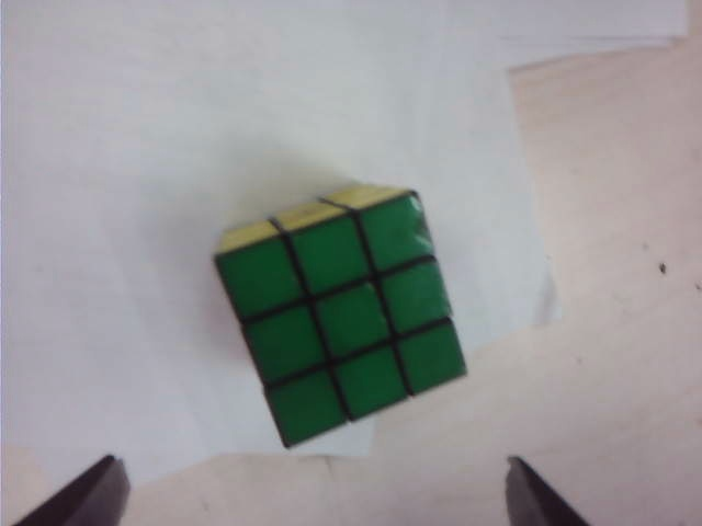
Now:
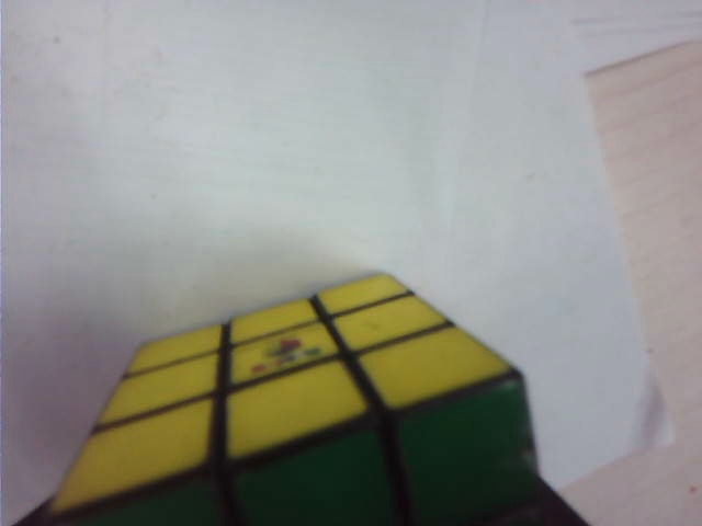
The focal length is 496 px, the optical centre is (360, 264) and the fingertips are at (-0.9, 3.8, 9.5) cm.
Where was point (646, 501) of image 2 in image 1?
[545, 363]
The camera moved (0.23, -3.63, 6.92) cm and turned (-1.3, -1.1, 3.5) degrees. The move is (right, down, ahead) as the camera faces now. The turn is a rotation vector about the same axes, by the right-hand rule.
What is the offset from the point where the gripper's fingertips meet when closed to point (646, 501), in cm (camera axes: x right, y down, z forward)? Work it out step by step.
Match in image 1: (545, 363)
Lens distortion: small
Without the rotation = (545, 363) rotated by (1.3, 1.1, -3.5) degrees = (561, 340)
Disparity in y = 340 - 501 = -161 px
Pixels from centre = 340 - 264 = 76 px
Depth = (focal length * move down - pixels from centre * move ahead) / disparity = (496 * (-3.63) - 76 * 6.92) / (-161) = (-1800.48 - 525.92) / (-161) = -2326.4 / (-161) = 14.4 cm
Right of the camera = (x - centre x) * depth / focal length = (646 - 360) * 14.4 / 496 = 8.3 cm
Down from the camera = (y - centre y) * depth / focal length = (501 - 264) * 14.4 / 496 = 6.9 cm
Offset = (right, down, depth) - fingertips = (8.3, 6.9, 14.4) - (-0.9, 3.8, 9.5) = (9.2, 3.1, 4.9) cm
Between the fingers? no
